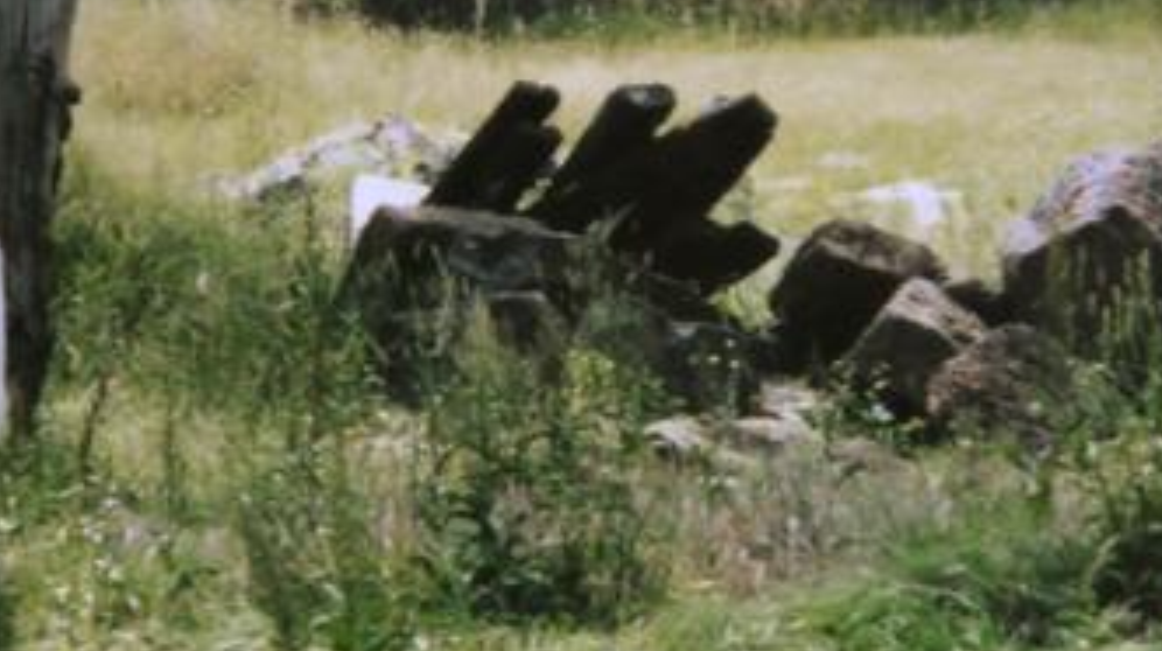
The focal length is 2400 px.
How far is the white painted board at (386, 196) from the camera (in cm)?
866.4
